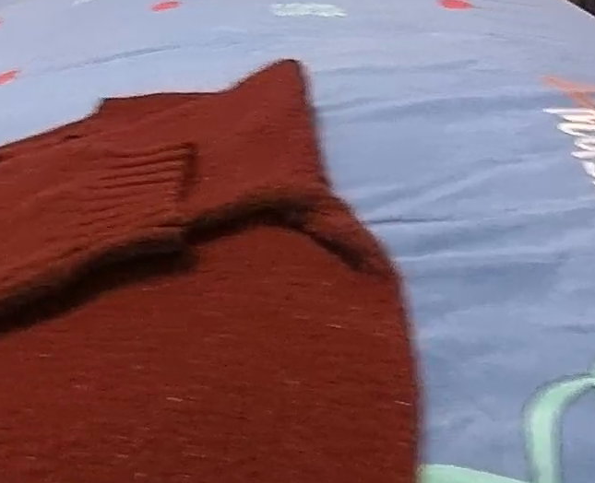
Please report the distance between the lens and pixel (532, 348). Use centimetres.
It's 24.6 cm away.
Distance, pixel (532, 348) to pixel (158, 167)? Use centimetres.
Looks like 22.9 cm.
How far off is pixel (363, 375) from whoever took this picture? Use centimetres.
22.6 cm, roughly.
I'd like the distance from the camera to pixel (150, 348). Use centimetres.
Somewhere near 25.2 cm.
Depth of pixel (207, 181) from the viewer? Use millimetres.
That's 329 mm.
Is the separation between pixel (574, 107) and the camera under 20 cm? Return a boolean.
False
